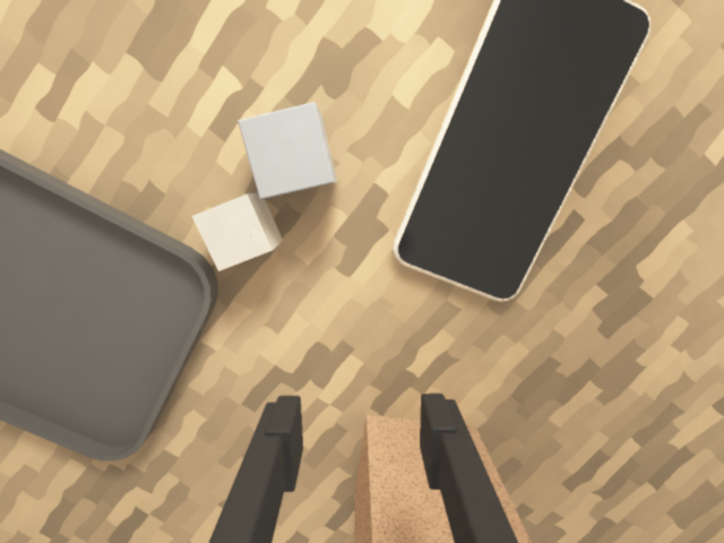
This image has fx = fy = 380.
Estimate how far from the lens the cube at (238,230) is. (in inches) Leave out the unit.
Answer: 7.4
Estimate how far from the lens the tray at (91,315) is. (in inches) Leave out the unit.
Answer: 8.8
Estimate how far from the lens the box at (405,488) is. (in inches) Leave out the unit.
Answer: 7.5
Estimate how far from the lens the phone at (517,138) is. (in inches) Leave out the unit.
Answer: 7.8
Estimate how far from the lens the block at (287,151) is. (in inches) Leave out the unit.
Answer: 6.8
